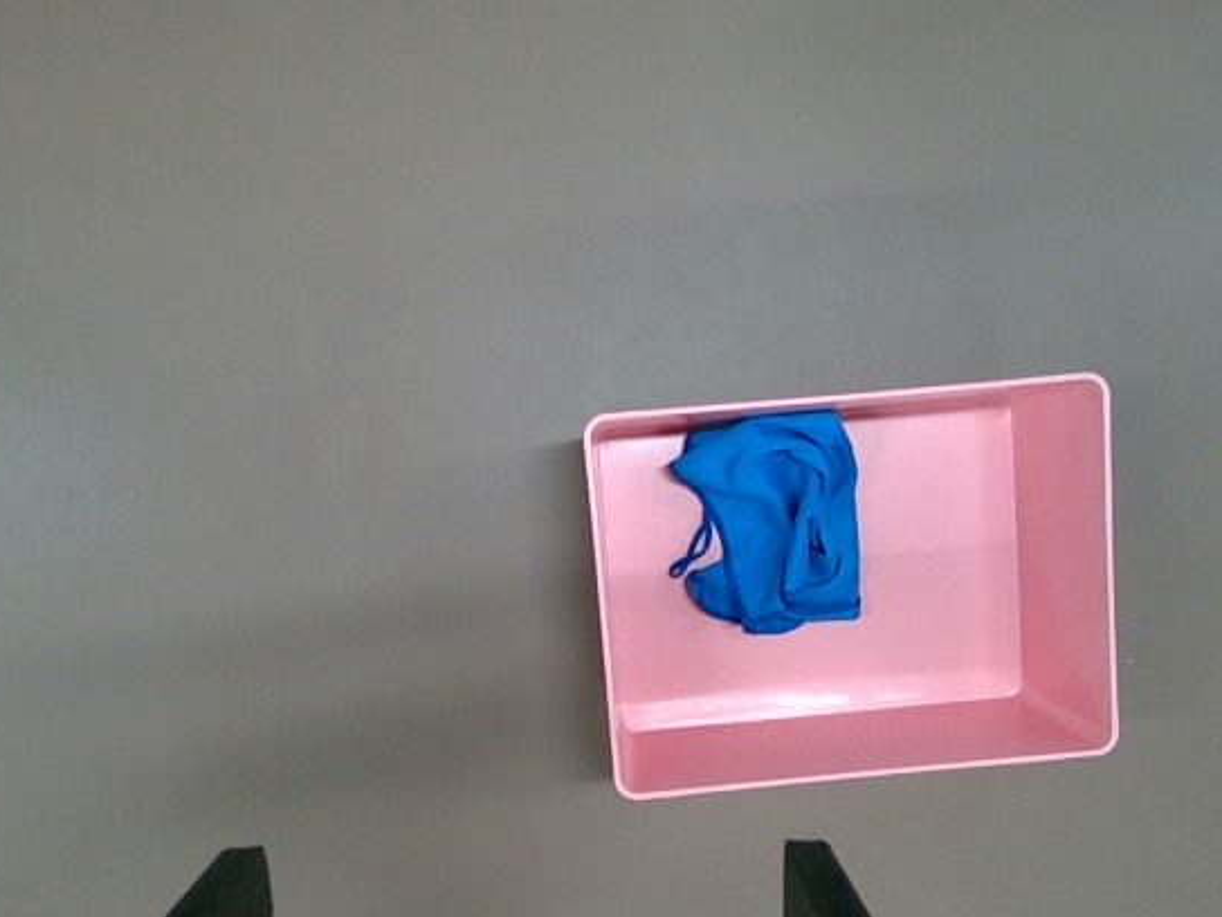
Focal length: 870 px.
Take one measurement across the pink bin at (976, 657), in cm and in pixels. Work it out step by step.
Real size ≈ 33.9 cm
Edges: (600, 608), (1111, 565)
Size in the image = √((1111 - 600)² + (608 - 565)²) = 513 px
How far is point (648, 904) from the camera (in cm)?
66.7
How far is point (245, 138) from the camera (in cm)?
60.4
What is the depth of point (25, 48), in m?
0.60
